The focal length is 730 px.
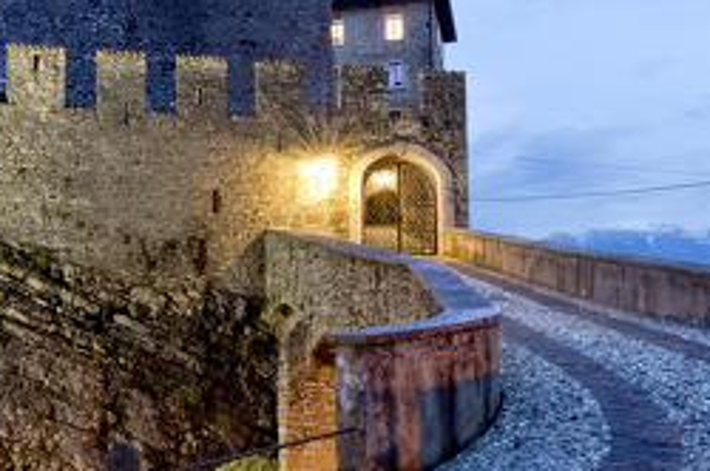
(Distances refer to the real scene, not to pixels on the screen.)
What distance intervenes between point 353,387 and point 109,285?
42.4ft

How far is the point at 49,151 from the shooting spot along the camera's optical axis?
1751cm

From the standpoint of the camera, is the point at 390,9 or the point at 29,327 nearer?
the point at 29,327

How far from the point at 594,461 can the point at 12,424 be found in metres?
13.2

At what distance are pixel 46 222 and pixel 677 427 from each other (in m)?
14.9

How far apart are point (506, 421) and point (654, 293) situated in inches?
293

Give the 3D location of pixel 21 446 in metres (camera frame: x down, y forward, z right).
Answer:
(4.61, 15.37, -7.37)

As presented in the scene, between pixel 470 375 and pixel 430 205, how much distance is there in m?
14.3

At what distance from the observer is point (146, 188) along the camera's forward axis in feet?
60.3

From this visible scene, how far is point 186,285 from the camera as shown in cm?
1870

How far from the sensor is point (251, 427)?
17.4 meters

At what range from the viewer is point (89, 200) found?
1787 centimetres

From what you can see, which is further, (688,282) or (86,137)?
(86,137)

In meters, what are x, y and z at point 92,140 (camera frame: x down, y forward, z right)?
(-2.48, 17.89, -6.82)

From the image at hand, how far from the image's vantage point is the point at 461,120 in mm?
21048

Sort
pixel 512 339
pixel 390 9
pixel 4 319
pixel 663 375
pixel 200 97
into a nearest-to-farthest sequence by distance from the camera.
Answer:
pixel 663 375 < pixel 512 339 < pixel 4 319 < pixel 200 97 < pixel 390 9

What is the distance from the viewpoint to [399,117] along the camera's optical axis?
20671 mm

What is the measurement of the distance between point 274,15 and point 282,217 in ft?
32.6

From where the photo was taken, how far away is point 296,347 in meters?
16.1

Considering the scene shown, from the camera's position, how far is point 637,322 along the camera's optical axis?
1364 centimetres

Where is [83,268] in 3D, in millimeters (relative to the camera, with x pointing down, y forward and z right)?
(801, 17782, -6953)

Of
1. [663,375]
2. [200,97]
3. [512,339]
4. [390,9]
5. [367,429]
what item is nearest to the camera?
[367,429]

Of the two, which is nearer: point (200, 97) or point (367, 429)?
point (367, 429)
